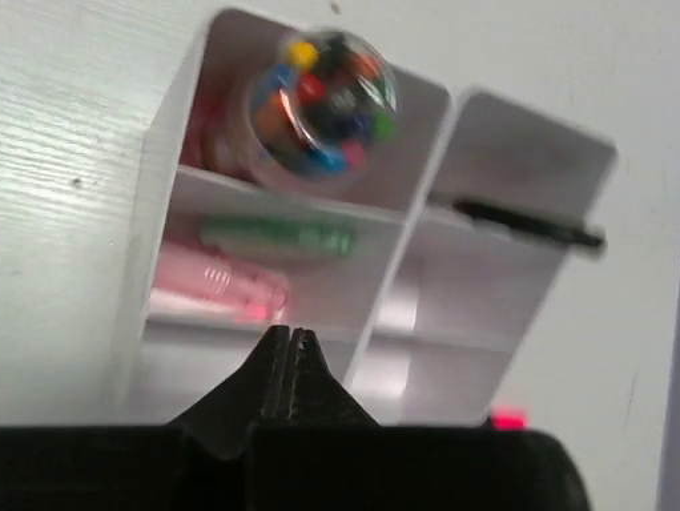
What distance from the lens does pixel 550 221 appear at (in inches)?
8.29

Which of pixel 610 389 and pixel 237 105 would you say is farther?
pixel 610 389

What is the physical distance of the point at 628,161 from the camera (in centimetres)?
46.2

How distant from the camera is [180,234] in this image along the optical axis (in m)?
0.269

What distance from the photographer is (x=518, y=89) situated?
400 millimetres

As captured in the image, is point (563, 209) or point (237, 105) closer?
point (237, 105)

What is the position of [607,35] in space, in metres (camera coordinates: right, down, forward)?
(0.220, -0.181, 0.450)

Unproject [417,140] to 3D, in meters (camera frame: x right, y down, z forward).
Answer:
(0.030, -0.046, 0.212)

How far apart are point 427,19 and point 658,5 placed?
0.260 metres

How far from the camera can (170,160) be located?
0.169m

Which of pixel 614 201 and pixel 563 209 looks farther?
pixel 614 201

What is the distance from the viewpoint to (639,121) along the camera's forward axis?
469 mm

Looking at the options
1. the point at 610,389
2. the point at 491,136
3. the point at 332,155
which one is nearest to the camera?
the point at 332,155

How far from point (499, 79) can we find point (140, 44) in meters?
0.251

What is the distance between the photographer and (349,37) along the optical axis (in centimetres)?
15.5

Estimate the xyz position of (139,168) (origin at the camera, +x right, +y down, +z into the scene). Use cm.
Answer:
(-10.5, -4.5, 26.9)

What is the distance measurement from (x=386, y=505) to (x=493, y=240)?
8.80 inches

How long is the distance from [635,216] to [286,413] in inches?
18.36

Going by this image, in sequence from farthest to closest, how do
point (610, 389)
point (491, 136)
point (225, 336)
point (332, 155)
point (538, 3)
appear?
point (610, 389), point (538, 3), point (225, 336), point (491, 136), point (332, 155)

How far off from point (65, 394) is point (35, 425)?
0.064 ft

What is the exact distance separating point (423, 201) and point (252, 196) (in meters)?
0.068

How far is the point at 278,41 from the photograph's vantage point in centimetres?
16.6

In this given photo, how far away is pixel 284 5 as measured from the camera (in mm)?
310
